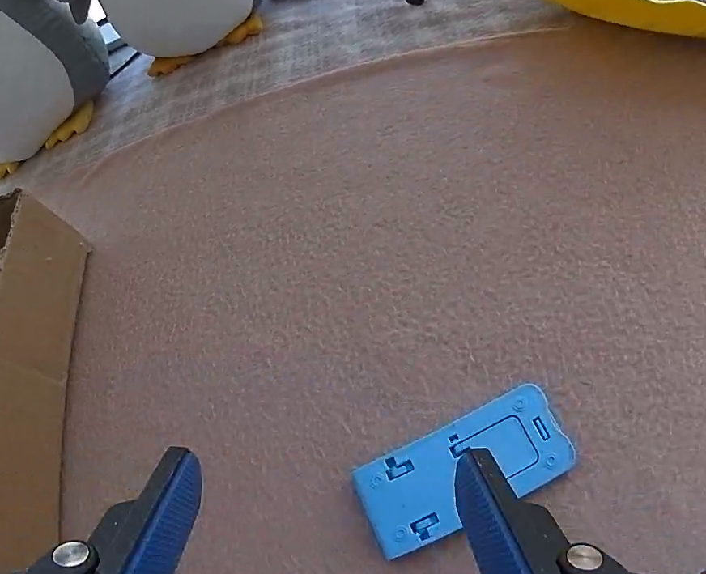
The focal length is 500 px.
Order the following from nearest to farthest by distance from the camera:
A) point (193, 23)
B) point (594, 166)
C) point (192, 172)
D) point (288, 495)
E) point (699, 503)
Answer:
point (699, 503), point (288, 495), point (594, 166), point (192, 172), point (193, 23)

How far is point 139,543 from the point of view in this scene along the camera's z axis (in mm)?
73

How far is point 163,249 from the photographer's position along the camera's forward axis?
267mm

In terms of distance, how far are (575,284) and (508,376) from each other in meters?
0.048

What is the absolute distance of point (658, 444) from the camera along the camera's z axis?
15.1 centimetres

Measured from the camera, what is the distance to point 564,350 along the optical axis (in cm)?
17.9

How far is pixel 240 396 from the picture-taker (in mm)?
211

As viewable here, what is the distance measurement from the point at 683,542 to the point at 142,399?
0.800 ft

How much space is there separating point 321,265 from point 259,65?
7.26 inches

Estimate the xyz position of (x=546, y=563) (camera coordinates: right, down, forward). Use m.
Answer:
(0.033, 0.045, 0.070)

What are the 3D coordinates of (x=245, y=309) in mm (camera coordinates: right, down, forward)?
(-50, 10, 231)

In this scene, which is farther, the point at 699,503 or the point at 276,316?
the point at 276,316

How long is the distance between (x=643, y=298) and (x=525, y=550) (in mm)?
142

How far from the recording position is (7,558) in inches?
6.37

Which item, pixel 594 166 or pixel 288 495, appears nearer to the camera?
pixel 288 495

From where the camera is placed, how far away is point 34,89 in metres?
0.336

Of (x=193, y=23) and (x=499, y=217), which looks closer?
(x=499, y=217)

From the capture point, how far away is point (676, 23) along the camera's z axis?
0.196m

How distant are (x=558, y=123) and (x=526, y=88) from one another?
3.1cm

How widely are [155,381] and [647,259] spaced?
9.12 inches

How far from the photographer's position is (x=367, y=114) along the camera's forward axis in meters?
0.267

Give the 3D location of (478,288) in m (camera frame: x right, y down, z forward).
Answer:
(0.051, 0.000, 0.202)

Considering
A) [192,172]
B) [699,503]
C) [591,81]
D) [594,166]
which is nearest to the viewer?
[699,503]
